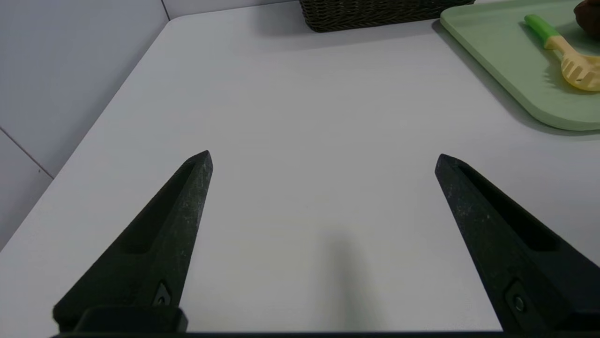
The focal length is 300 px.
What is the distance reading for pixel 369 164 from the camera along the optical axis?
0.242m

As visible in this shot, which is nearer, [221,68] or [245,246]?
[245,246]

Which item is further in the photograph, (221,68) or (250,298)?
(221,68)

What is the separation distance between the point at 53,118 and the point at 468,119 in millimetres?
393

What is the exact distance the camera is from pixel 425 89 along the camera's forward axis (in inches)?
12.08

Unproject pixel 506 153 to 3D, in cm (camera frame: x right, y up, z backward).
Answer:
(16.2, 1.4, -23.4)

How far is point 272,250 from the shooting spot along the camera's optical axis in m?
0.198

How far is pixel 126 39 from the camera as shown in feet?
1.412

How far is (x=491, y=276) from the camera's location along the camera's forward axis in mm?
89

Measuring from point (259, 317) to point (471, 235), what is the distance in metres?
0.122

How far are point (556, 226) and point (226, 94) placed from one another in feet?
1.032

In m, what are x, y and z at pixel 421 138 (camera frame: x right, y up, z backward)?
(0.104, 0.028, -0.257)

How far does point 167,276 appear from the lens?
0.259 feet

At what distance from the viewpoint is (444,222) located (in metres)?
0.198

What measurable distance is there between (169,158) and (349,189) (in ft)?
0.545

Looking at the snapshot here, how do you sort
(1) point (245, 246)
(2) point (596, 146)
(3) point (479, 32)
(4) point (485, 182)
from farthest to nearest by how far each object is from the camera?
(3) point (479, 32) → (2) point (596, 146) → (1) point (245, 246) → (4) point (485, 182)

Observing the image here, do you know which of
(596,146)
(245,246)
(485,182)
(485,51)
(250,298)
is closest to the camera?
(485,182)

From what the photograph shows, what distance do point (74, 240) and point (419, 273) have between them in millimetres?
243

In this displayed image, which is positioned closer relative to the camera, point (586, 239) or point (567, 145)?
point (586, 239)

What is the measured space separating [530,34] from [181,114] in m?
0.420

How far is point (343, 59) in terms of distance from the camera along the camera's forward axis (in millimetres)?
370

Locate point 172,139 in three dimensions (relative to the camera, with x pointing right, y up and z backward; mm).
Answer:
(-125, 31, -297)
